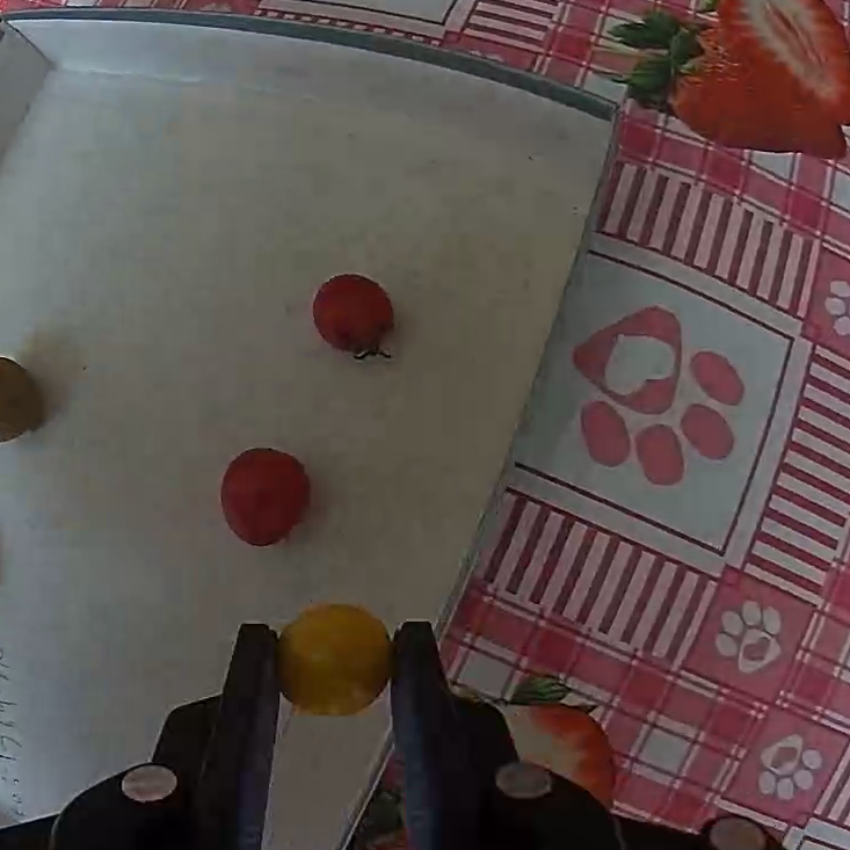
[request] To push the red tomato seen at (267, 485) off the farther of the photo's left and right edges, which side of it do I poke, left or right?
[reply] left
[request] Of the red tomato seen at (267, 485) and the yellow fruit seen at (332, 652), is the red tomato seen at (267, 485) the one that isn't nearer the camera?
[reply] yes
